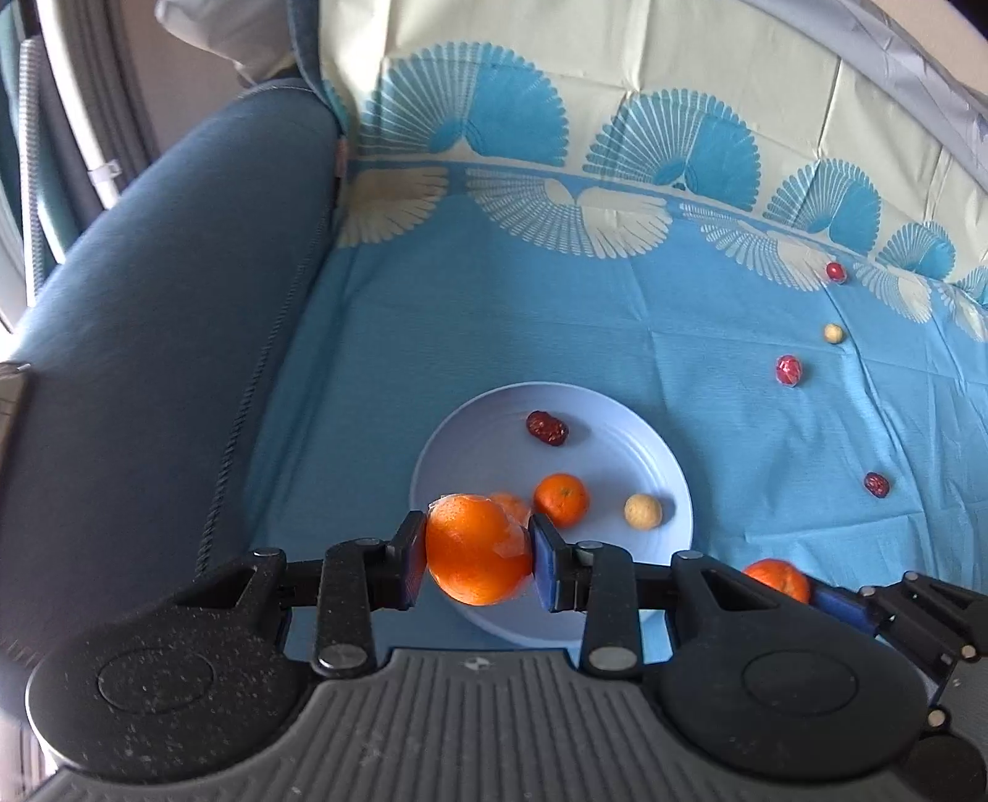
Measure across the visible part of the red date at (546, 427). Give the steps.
Real span ≈ 3.2 cm
Edge pixels: (527, 417), (565, 438)
Span in pixels = √((565 - 527)² + (438 - 417)²) = 43 px
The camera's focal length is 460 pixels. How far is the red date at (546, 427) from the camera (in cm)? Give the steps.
Distance = focal length · real span / span in pixels = 460 · 3.2 / 43 = 34.2 cm
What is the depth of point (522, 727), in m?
0.047
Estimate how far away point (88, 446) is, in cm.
17.0
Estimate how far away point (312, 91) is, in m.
0.433
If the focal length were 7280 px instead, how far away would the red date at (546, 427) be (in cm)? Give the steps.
Distance = focal length · real span / span in pixels = 7280 · 3.2 / 43 = 541.8 cm
